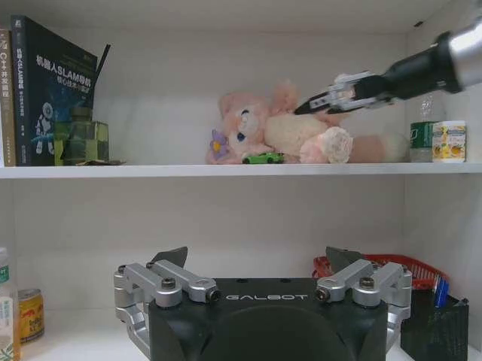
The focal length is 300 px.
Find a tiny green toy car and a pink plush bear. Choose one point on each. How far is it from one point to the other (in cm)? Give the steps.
Tiny green toy car: pixel (263, 158), depth ≈ 55.5 cm
Pink plush bear: pixel (279, 131), depth ≈ 61.0 cm
Difference across the image ≈ 6.9 cm
Depth difference = 61.0 - 55.5 = 5.5 cm
Distance = √(difference across the image² + depth difference²) = √(6.9² + 5.5²) = 8.8 cm
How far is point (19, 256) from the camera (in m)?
0.702
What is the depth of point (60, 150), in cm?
57.6
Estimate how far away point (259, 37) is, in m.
0.705
